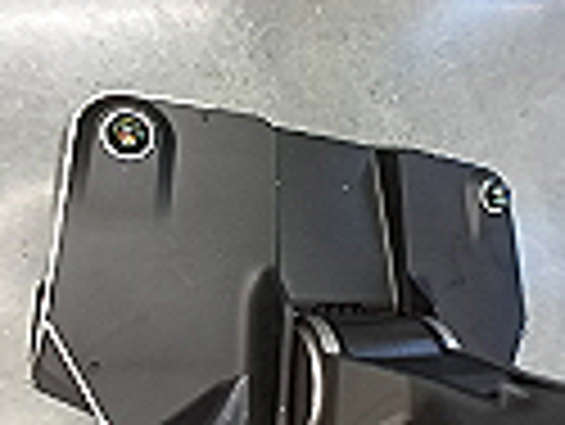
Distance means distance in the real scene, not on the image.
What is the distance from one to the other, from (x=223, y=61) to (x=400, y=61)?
439 mm

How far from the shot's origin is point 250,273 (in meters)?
0.461

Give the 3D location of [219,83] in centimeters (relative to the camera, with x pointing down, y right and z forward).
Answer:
(-25.3, -12.3, 81.2)

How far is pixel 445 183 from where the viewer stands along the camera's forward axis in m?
0.620

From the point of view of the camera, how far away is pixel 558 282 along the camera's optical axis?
112.9 centimetres

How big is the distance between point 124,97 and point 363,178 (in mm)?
343

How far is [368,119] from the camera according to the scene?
935mm

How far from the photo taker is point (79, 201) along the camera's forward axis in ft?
1.375

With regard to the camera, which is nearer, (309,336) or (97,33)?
(309,336)

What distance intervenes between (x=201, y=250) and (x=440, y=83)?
2.776 feet

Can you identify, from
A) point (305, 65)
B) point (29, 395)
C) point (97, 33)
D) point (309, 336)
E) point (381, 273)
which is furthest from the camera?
point (305, 65)

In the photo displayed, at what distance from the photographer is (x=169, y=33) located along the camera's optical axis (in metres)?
0.790

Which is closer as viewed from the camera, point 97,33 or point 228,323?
point 228,323

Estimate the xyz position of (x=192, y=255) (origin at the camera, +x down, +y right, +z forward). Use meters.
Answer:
(0.046, -0.097, 0.446)

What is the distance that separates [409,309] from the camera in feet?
1.807

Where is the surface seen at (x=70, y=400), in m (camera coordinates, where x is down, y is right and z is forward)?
(0.181, -0.204, 0.405)

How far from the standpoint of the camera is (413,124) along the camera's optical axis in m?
0.986

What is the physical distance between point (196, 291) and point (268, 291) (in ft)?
0.256

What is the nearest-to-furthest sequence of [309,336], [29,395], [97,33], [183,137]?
[309,336], [183,137], [29,395], [97,33]

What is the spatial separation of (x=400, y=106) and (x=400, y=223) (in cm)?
49.0

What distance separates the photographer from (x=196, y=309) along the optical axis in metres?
0.435

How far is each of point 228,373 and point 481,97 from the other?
3.294 feet
